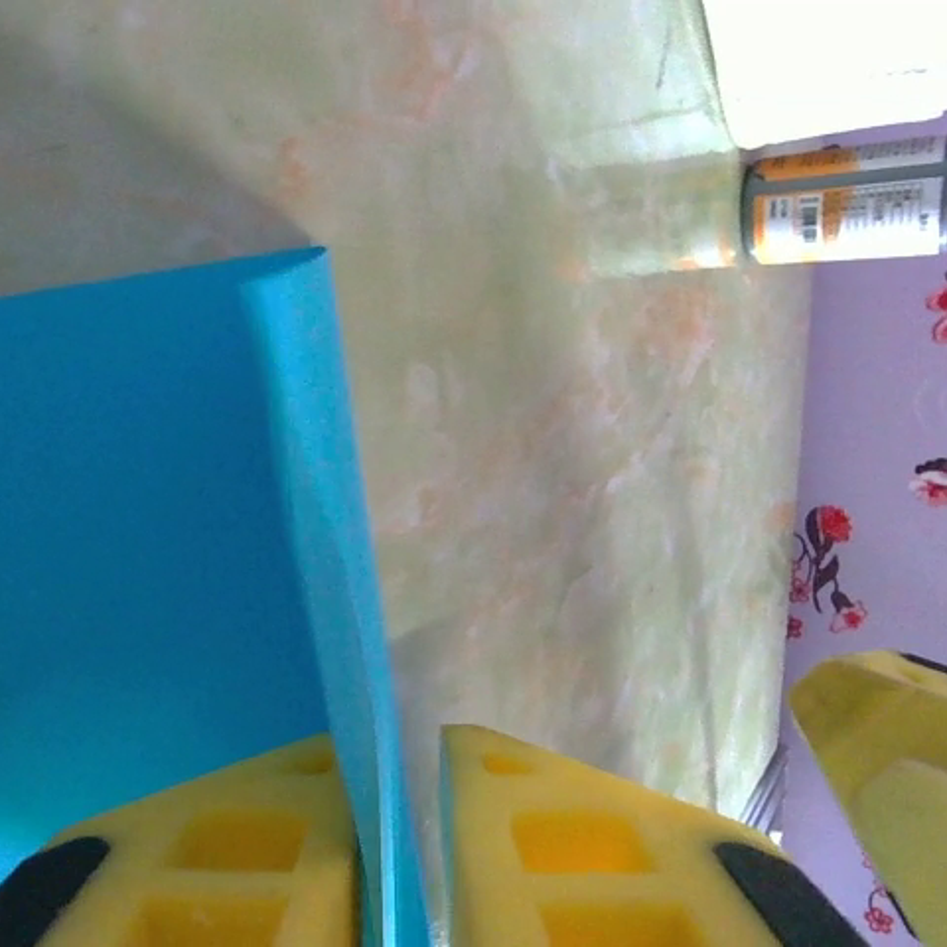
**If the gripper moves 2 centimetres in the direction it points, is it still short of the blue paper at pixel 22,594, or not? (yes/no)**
no

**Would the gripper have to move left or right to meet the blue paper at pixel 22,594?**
left

